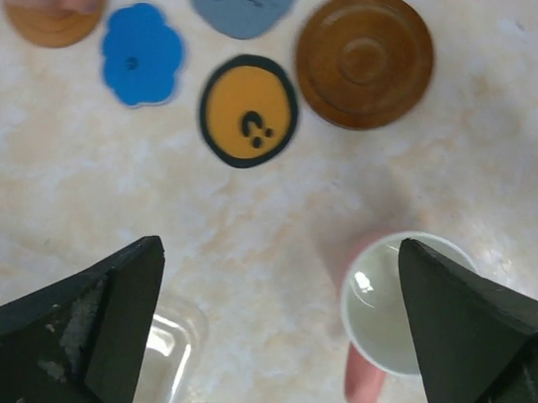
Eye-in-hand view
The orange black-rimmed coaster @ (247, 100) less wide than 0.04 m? No
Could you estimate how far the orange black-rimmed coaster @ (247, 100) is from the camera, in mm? Roughly 349 mm from the viewpoint.
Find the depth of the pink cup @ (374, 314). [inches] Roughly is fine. It's 10 in away.
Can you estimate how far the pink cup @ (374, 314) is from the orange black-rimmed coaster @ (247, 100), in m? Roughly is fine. Best guess: 0.19 m.
